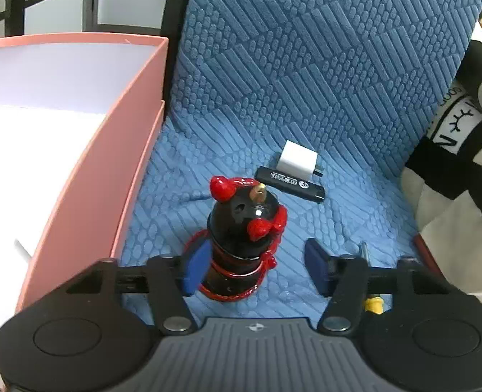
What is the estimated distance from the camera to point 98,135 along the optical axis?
5.26 inches

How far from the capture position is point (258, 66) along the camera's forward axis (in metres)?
0.294

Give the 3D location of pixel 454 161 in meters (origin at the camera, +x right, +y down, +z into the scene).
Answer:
(0.275, -0.041, 0.270)

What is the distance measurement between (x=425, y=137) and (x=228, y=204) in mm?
341

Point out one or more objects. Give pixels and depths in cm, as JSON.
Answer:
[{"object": "blue textured cushion", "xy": [294, 63], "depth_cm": 28.8}, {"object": "pink box", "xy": [129, 156], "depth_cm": 20.7}, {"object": "black USB stick", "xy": [290, 184], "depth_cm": 31.1}, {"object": "white charger plug", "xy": [298, 162], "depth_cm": 31.5}]

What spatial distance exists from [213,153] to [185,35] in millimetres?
145

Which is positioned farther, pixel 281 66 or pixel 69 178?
pixel 281 66

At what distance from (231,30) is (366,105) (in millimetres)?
193

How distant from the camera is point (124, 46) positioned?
0.257 metres

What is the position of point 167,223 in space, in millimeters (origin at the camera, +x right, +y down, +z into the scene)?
(-68, 25, 248)

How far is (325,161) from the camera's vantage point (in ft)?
1.204

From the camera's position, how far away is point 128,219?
8.93 inches

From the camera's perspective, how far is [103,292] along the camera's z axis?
0.246ft

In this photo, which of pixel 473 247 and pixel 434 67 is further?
pixel 434 67

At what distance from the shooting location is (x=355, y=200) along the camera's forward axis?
329 mm

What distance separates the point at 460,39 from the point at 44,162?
1.779 feet

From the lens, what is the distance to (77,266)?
12.1 centimetres

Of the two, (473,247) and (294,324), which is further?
(473,247)
